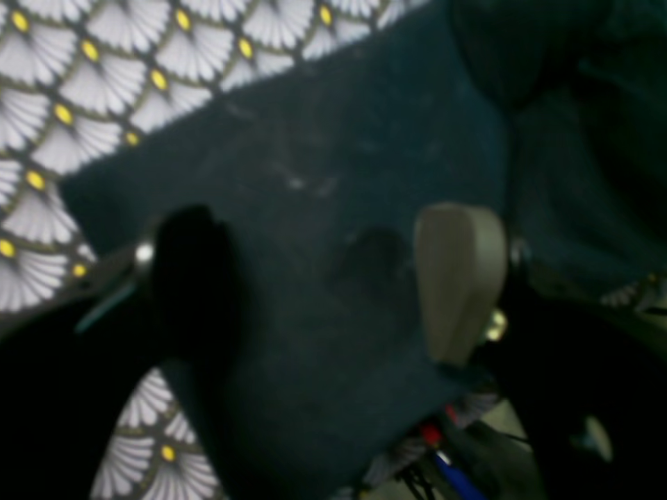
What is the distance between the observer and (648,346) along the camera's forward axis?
0.188ft

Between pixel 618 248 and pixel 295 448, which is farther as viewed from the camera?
pixel 618 248

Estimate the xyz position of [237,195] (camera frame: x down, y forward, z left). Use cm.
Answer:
(-1.8, 12.7, 3.3)

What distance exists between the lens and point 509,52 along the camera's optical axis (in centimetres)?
14.5

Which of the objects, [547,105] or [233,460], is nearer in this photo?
[233,460]

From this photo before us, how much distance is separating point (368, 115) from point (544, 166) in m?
0.073

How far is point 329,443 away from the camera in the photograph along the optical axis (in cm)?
12.2

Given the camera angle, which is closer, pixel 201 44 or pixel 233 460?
pixel 233 460

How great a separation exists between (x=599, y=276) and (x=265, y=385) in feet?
0.424

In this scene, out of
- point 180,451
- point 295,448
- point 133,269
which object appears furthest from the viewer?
point 180,451

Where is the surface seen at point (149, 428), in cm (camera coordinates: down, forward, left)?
(6.9, 14.2, 7.2)

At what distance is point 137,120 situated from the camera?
0.481ft

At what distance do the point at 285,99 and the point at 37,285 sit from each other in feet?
0.383

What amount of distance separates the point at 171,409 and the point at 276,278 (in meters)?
0.071

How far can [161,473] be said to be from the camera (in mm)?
143

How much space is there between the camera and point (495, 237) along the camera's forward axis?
0.249ft

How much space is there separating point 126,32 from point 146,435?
15.9cm

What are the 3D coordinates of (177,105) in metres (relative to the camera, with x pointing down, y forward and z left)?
(-0.058, 0.150, 0.063)

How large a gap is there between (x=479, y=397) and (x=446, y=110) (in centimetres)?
10.8

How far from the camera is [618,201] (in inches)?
5.87

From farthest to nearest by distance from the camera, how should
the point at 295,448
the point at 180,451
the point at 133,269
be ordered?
1. the point at 180,451
2. the point at 295,448
3. the point at 133,269

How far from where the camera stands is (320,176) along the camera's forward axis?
134mm

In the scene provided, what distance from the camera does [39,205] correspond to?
138 mm
